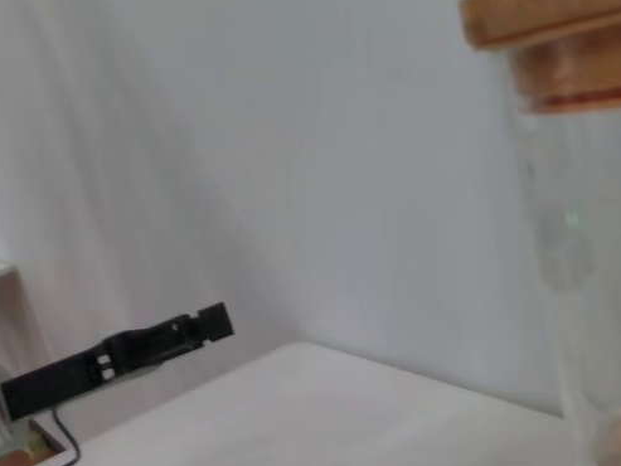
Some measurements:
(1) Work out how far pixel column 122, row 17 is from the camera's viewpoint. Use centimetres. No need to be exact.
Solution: 103 centimetres
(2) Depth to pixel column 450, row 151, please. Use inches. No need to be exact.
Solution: 26 inches
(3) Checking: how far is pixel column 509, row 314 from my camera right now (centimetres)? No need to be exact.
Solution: 68 centimetres
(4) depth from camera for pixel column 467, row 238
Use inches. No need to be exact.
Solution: 27 inches
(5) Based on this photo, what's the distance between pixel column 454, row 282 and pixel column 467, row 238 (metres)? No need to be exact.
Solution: 0.05 metres
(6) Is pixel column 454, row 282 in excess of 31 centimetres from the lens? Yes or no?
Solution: yes
